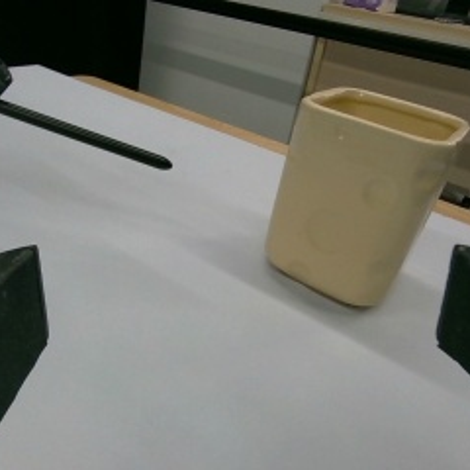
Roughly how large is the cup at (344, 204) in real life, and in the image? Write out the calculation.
Physical span ≈ 12.9 cm
Opposite edges: (309, 285), (392, 99)
Span in the image = √((392 − 309)² + (285 − 99)²) = 204 px
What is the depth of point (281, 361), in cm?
21.5
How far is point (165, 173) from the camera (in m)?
0.39
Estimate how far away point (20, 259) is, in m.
0.08
